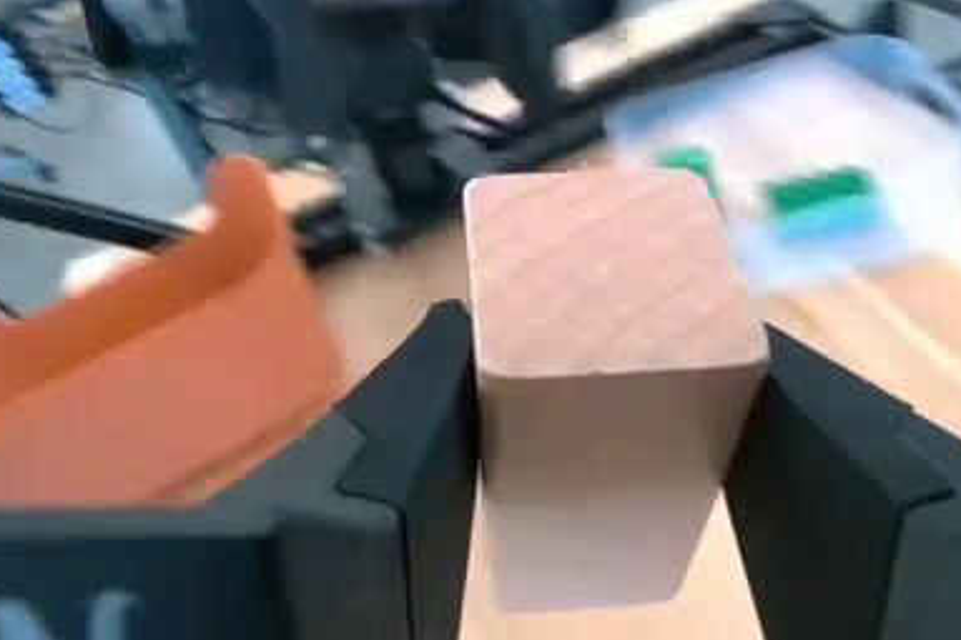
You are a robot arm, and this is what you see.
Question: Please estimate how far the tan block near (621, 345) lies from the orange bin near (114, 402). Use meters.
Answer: I get 0.427 meters.

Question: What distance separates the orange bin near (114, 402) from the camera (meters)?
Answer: 0.438 meters or so.

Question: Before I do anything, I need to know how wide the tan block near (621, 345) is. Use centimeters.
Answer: I'd estimate 2.9 centimeters.

